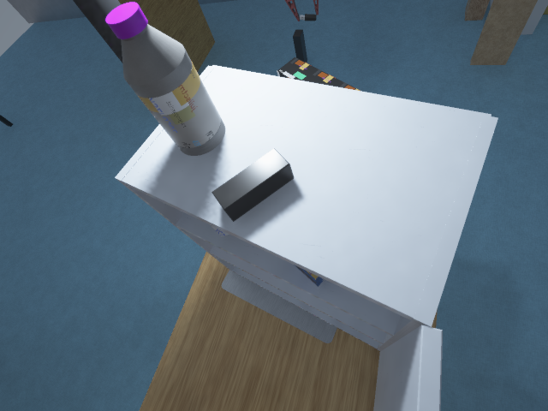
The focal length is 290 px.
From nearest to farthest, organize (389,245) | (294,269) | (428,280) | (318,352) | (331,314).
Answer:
1. (428,280)
2. (389,245)
3. (294,269)
4. (331,314)
5. (318,352)

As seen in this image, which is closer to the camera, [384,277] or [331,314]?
[384,277]

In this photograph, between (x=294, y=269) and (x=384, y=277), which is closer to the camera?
(x=384, y=277)

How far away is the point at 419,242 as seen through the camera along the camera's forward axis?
9.71 inches

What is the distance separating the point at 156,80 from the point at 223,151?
107 mm

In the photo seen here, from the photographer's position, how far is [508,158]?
149.9 cm

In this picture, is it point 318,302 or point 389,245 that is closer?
point 389,245

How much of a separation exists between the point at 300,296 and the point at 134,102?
100.88 inches

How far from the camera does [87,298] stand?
1.68m

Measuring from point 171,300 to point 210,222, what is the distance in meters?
1.42

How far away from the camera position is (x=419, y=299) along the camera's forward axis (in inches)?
8.92

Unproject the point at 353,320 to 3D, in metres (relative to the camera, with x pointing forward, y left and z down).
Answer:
(0.469, -0.126, 0.184)

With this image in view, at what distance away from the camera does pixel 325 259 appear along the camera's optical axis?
25.8cm

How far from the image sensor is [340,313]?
1.569 feet

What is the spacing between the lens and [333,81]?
0.55m

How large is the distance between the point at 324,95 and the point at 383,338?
364 mm

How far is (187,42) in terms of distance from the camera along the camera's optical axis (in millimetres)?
2323

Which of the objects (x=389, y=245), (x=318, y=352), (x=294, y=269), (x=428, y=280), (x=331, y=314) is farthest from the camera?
(x=318, y=352)

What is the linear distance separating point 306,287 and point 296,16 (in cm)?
65.4

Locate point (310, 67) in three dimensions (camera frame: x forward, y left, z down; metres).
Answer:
(0.587, -0.073, -0.276)

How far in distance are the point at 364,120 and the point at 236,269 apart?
0.49 metres

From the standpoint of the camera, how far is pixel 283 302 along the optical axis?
649 millimetres

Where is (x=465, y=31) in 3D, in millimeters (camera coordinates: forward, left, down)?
(1998, -1301, -1185)
